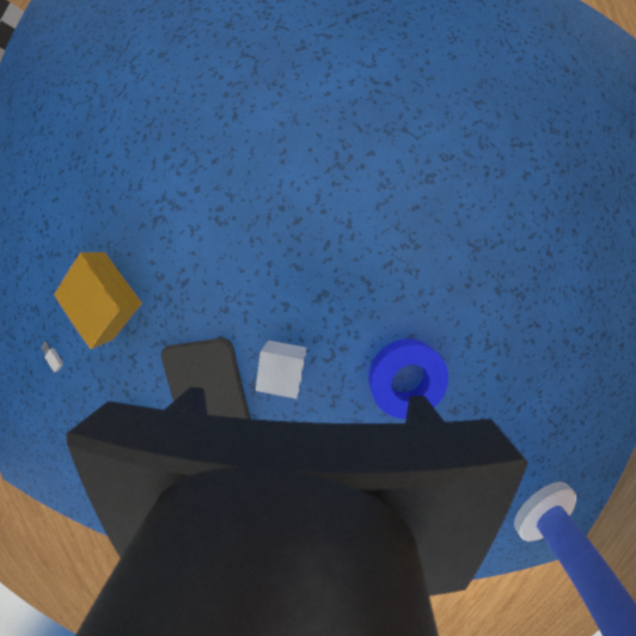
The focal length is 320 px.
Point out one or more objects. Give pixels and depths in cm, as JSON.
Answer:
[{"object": "phone", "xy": [208, 373], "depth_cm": 26.2}, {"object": "block", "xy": [96, 298], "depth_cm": 22.3}, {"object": "USB stick", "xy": [52, 356], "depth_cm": 26.8}, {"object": "cube", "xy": [280, 368], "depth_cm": 23.4}]

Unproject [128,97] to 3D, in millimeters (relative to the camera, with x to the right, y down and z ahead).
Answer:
(-187, -215, 225)

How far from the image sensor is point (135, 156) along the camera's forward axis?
237 millimetres

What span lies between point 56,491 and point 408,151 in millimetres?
616

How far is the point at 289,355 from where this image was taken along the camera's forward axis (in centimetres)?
23.5

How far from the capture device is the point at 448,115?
223 mm

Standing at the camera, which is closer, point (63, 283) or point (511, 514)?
point (63, 283)

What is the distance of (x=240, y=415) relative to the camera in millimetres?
268

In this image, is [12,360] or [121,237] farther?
[12,360]

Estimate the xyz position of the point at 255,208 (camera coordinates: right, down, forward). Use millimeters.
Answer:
(-50, -87, 244)

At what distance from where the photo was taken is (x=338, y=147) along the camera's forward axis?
23.3cm

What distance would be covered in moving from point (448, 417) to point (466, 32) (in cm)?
37.9

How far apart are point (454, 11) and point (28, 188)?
498 millimetres

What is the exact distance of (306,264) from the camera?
25.1 centimetres

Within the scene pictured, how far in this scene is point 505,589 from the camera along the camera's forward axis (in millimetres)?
1203

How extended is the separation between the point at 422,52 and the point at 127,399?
438mm

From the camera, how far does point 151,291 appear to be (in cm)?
25.9
